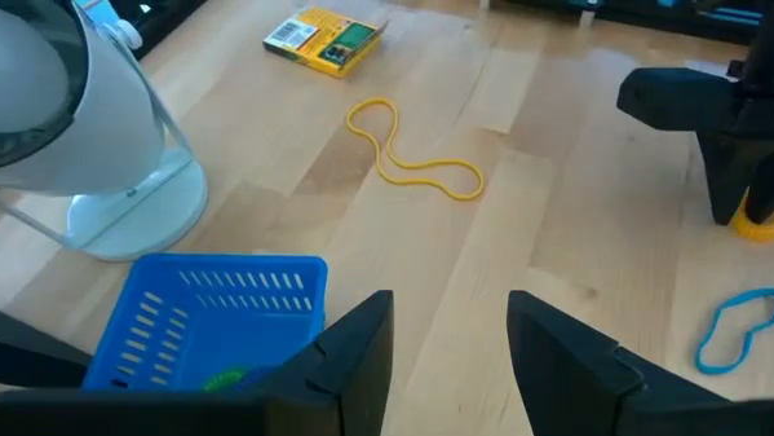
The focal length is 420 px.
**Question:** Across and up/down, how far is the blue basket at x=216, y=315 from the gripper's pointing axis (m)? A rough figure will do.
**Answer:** left 0.14 meters; down 0.09 meters

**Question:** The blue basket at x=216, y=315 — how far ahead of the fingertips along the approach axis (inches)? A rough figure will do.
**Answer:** 6 inches

